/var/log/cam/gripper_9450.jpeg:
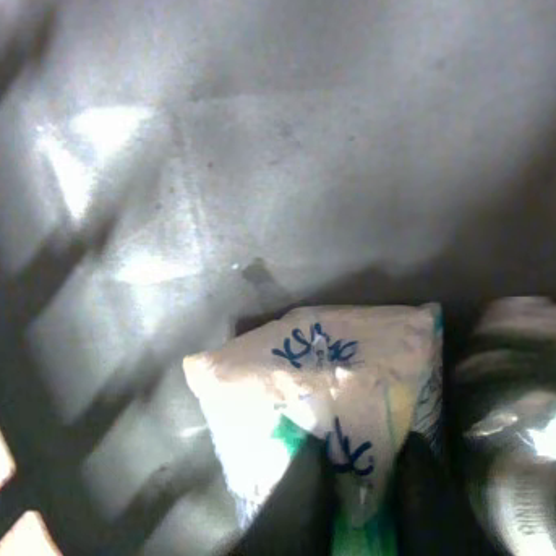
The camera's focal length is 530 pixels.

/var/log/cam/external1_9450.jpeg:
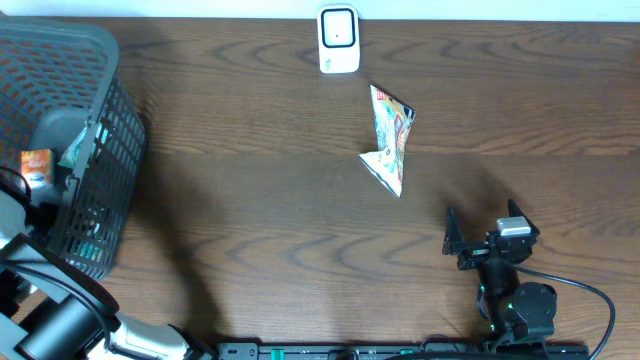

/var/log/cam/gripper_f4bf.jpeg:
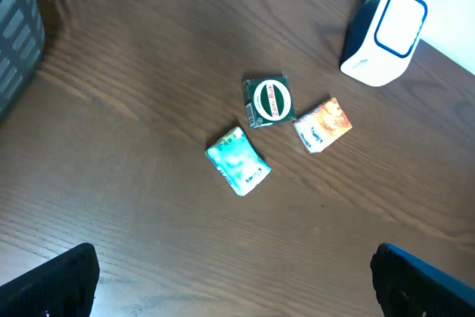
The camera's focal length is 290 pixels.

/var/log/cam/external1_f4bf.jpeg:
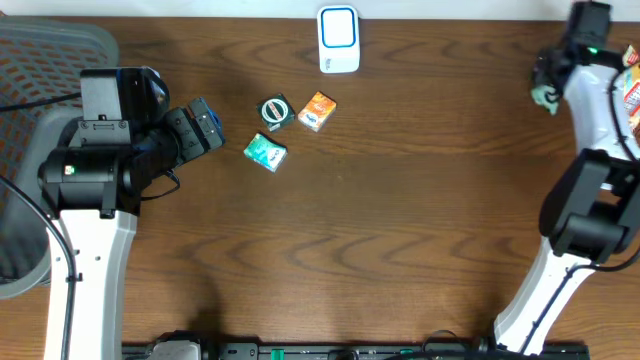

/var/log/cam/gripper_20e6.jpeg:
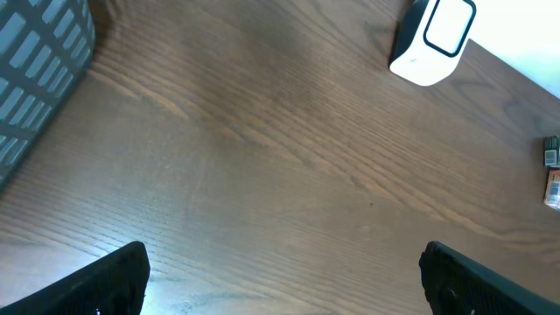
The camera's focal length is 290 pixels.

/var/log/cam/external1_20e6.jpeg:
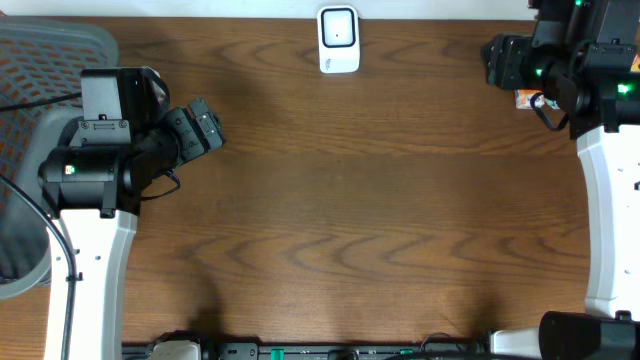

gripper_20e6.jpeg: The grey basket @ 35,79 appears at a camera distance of 21 centimetres.
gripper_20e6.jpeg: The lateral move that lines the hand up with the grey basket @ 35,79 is 19 centimetres left.
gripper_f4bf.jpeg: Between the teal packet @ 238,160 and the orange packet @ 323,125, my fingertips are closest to the teal packet.
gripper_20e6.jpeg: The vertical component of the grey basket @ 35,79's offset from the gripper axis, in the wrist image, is 3 centimetres up.
